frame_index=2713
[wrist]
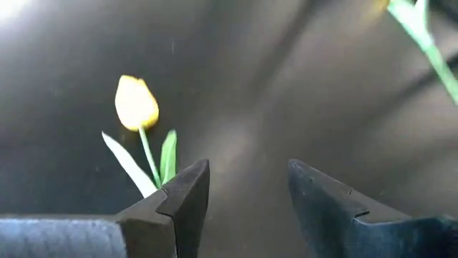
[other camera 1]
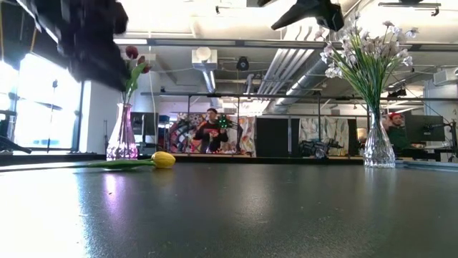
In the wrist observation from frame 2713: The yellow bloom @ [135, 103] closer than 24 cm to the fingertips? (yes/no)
yes
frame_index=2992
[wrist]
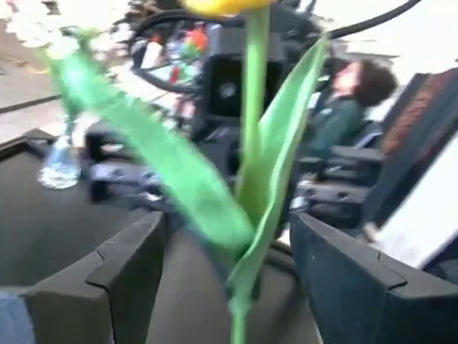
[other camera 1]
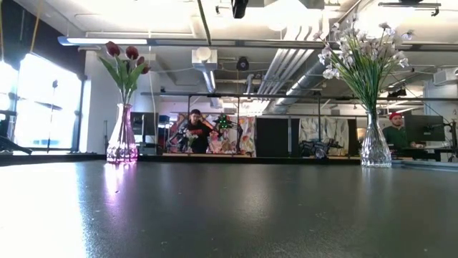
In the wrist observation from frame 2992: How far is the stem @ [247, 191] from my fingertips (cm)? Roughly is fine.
about 2 cm
